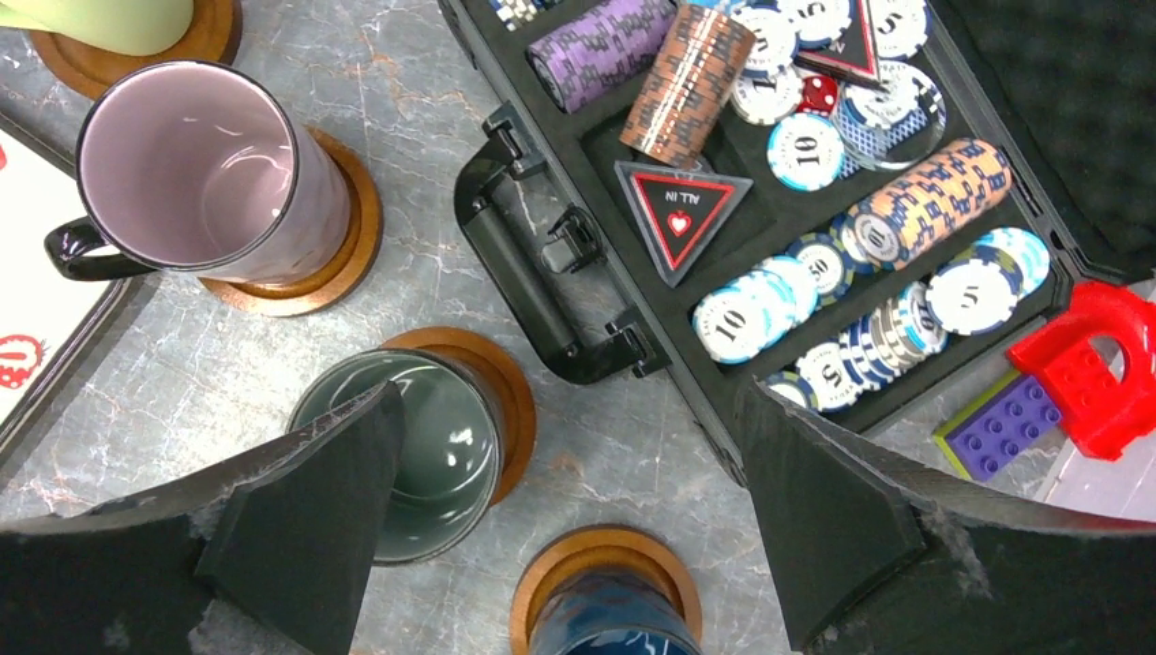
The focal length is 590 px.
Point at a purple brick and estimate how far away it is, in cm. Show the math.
Location: (1013, 419)
Edge pixels: (958, 460), (1045, 391)
Size in pixels = √((1045 - 958)² + (460 - 391)²) = 111 px
Real size ≈ 6.6 cm
Distance from the camera = focal length · real size / size in pixels = 590 · 6.6 / 111 = 35.1 cm
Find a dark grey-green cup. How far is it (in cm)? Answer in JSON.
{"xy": [451, 450], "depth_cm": 32.7}
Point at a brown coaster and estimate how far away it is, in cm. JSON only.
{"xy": [295, 299], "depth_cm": 32.5}
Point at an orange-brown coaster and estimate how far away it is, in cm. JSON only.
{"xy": [596, 546], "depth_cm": 33.5}
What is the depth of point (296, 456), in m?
0.095
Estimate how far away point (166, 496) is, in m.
0.079
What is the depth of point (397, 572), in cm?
33.6
